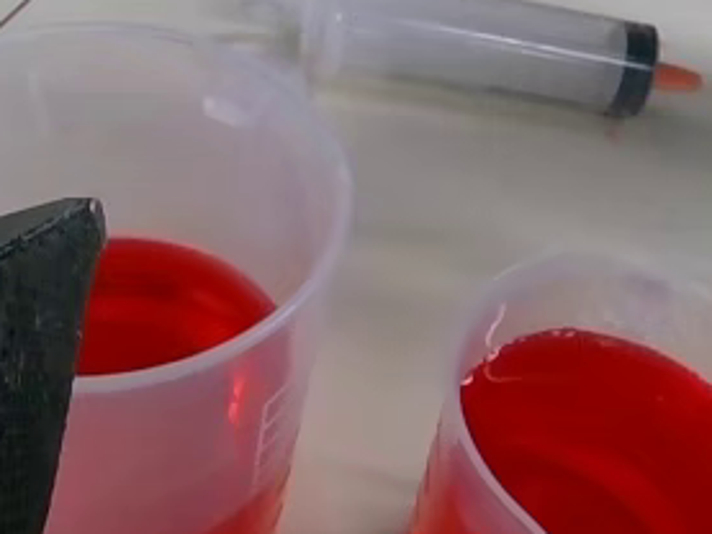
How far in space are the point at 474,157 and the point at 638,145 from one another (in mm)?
67

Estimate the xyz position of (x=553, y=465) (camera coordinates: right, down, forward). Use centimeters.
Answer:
(4.3, 4.3, 22.7)

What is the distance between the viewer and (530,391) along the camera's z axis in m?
0.218

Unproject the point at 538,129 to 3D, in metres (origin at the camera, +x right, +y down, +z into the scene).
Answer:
(0.067, -0.050, 0.366)

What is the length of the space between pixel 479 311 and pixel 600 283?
2.9 centimetres

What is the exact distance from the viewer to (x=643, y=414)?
0.716 feet

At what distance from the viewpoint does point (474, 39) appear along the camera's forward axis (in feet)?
1.167

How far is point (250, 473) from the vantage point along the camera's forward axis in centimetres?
19.4

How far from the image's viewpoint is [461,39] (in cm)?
35.6

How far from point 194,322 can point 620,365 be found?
9.7 cm

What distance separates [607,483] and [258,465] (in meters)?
0.079

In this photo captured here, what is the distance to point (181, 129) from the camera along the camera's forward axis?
0.703 feet

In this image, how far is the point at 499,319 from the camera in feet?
0.685

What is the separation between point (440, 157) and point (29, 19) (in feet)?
0.515

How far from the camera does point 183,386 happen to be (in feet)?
0.506

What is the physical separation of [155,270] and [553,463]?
0.100 m

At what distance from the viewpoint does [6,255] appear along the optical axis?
0.079 metres

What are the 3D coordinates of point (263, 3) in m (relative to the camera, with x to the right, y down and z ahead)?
(-0.036, -0.103, 0.388)
